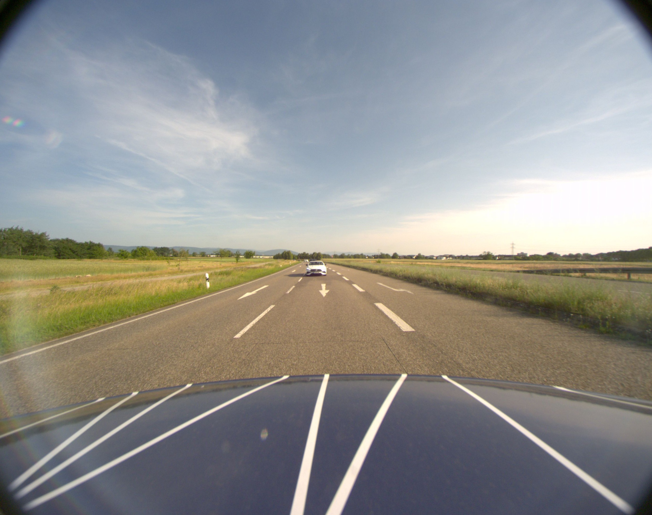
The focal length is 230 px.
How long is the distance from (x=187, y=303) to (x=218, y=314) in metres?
3.24

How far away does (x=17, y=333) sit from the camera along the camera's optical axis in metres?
5.91

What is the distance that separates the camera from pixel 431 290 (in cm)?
1100

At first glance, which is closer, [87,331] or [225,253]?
[87,331]

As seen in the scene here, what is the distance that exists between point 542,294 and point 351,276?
1376 cm

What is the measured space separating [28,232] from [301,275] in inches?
4598

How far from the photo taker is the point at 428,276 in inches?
514

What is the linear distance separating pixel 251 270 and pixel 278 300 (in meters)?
19.7

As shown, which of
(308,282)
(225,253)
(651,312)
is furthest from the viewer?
(225,253)

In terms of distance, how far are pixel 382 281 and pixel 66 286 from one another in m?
25.4

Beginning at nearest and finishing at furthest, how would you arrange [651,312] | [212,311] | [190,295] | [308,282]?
[651,312] → [212,311] → [190,295] → [308,282]

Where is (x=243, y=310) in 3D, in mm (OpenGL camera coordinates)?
(-2908, -1749, -7978)

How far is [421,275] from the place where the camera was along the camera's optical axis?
13.7 metres

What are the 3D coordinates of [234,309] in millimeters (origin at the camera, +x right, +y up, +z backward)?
(-3294, -1744, -8099)

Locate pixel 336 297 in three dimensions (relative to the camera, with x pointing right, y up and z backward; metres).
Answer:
(0.41, -1.61, -9.83)

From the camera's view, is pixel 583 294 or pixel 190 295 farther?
pixel 190 295

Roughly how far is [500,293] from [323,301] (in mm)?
6024

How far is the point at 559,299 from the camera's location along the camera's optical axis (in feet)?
18.9

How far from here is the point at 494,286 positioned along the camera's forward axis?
29.0ft

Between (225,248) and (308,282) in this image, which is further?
(225,248)

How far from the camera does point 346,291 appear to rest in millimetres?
11539

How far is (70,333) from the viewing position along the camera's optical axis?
5376mm

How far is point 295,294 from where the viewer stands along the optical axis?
1116 cm
